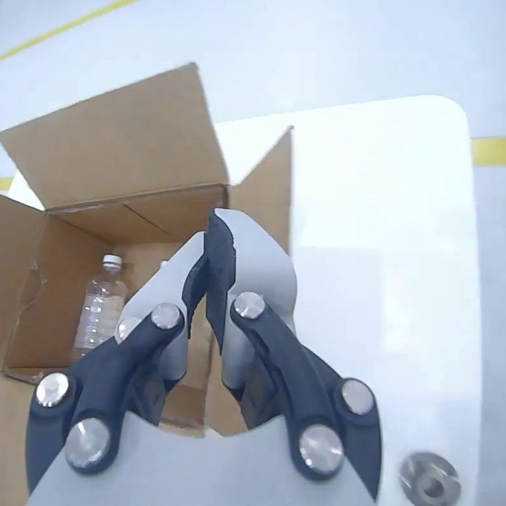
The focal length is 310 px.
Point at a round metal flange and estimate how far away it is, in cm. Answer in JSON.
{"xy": [430, 483], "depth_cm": 27.9}
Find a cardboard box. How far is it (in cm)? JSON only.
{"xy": [127, 169], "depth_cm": 35.9}
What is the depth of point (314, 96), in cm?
123.8
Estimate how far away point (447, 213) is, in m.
0.363
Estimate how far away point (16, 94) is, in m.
2.345
